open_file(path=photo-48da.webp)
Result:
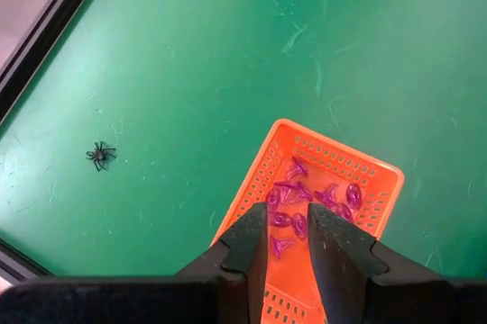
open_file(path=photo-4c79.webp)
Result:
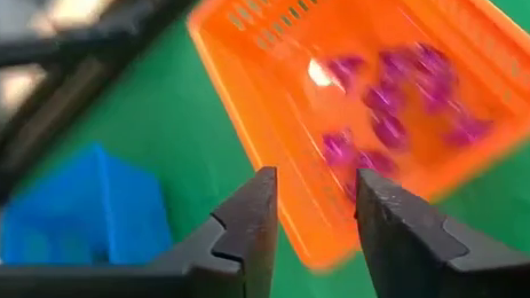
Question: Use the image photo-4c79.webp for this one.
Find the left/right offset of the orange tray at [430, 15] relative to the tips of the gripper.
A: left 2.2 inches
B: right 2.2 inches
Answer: B

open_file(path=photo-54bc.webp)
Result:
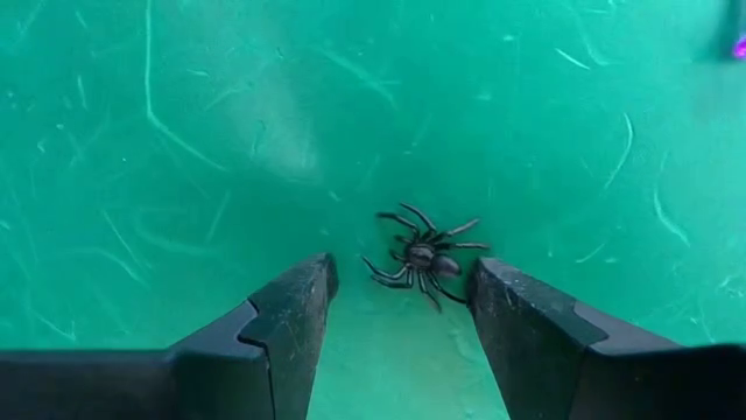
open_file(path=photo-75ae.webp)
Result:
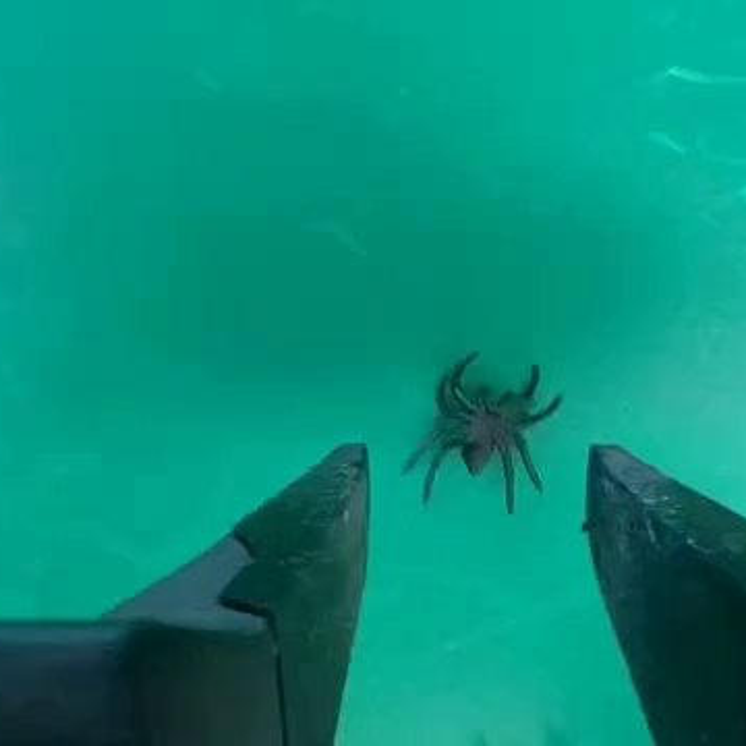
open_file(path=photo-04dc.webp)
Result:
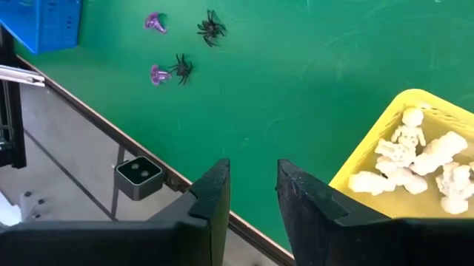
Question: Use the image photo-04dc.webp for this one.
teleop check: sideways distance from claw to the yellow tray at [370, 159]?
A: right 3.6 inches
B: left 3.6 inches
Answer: A

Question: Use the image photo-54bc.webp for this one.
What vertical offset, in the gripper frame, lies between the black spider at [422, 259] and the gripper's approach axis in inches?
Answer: up 0.3 inches

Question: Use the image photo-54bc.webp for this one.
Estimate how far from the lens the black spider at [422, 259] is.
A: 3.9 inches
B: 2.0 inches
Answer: A

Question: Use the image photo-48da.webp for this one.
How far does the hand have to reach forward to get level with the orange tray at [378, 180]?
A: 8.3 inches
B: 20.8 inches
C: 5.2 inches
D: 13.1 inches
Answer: C

